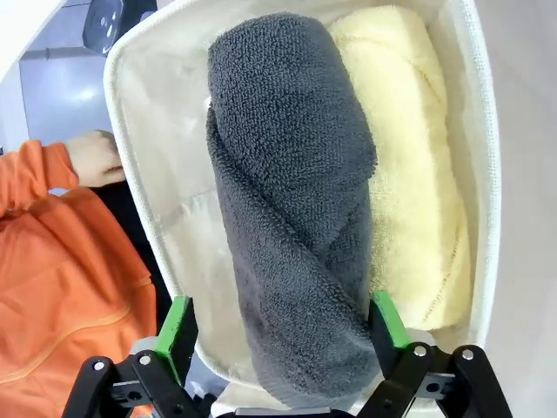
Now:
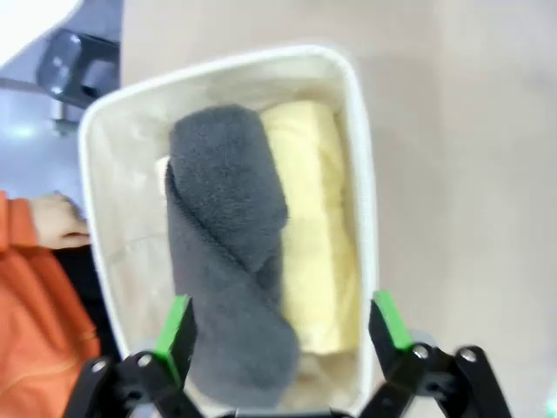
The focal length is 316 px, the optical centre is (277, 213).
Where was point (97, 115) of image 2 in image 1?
[122, 56]
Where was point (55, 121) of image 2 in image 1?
hidden
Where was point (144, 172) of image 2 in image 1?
[194, 115]
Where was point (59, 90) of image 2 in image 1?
[107, 47]
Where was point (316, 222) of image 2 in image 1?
[418, 164]
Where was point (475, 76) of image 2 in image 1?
out of view
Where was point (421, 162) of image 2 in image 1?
[534, 87]
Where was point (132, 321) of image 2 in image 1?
[195, 291]
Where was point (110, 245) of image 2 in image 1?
[159, 206]
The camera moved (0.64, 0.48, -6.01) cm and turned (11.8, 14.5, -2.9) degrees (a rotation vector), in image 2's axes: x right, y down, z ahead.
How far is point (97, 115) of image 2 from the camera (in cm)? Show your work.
Match in image 1: (122, 56)
Lens distortion: too large to triangulate
Depth: about 22.5 cm
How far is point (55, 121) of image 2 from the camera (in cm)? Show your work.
Match in image 1: hidden, so can't triangulate
Depth: about 130.0 cm
